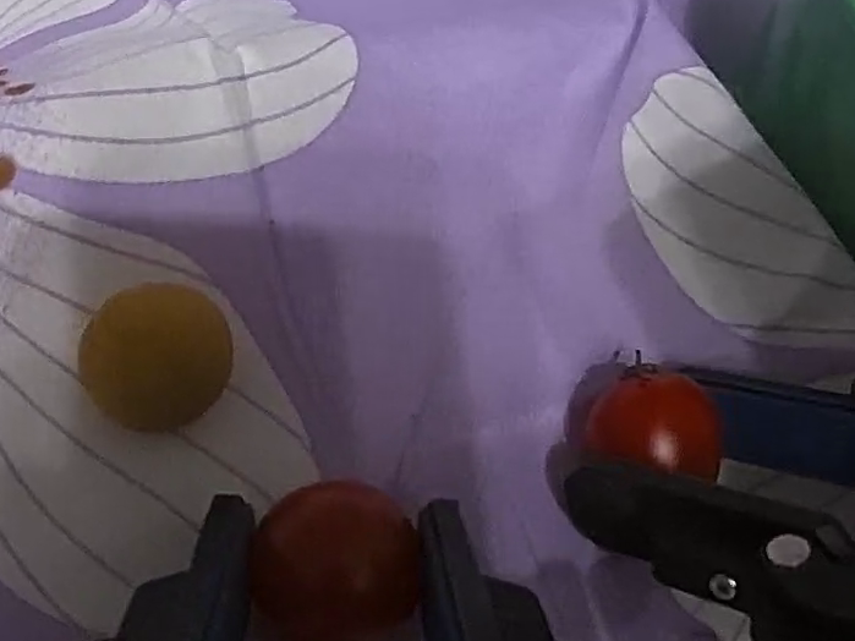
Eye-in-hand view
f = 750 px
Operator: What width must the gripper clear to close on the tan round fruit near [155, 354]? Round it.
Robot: 3 cm
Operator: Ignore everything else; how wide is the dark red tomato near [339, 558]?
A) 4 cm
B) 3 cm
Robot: B
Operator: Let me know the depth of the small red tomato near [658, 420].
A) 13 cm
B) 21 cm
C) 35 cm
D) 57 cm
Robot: A
